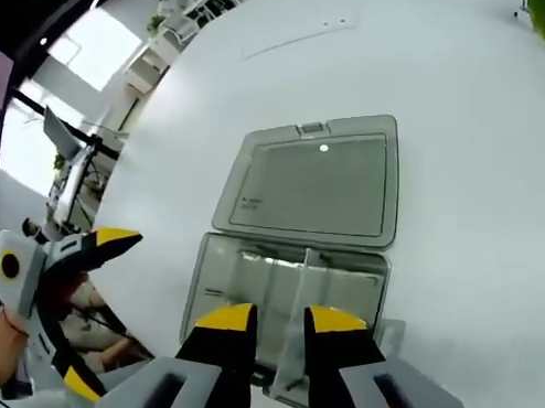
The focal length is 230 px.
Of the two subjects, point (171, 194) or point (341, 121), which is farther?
point (171, 194)

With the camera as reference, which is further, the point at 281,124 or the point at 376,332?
the point at 281,124

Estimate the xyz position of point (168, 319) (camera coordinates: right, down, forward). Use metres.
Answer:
(-0.140, 0.153, 0.262)

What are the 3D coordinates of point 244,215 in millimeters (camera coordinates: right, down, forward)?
(-26, 11, 218)

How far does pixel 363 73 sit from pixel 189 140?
308 mm

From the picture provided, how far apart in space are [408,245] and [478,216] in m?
0.07

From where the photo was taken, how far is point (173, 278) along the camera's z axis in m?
0.28

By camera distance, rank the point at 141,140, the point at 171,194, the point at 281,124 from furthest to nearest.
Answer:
1. the point at 141,140
2. the point at 171,194
3. the point at 281,124

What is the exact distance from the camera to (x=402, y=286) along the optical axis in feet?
0.49

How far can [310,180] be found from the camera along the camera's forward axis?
200 mm

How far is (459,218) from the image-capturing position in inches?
5.54

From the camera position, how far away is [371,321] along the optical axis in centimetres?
15.0

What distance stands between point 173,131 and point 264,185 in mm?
336

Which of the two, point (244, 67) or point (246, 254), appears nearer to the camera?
point (246, 254)

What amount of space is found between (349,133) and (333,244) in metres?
0.10

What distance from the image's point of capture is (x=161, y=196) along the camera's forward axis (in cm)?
37.4

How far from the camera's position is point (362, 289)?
6.46 inches

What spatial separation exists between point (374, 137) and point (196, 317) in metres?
0.23

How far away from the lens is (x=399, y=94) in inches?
8.16

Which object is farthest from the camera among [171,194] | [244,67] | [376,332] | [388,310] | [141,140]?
[141,140]

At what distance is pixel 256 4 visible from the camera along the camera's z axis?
623 millimetres

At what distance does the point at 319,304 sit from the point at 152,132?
22.29 inches

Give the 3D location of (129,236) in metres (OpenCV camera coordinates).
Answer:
(-0.128, 0.029, 0.179)
